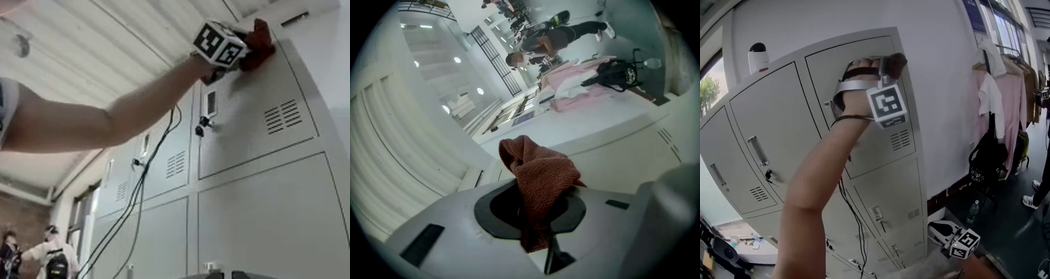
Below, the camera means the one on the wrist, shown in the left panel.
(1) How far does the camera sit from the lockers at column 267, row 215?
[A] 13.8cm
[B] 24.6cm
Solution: B
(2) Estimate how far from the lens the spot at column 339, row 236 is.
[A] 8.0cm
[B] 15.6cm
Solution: B
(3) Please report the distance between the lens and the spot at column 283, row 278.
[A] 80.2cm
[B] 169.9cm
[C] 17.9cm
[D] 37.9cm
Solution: C
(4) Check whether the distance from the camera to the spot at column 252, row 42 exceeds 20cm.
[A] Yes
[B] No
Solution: A
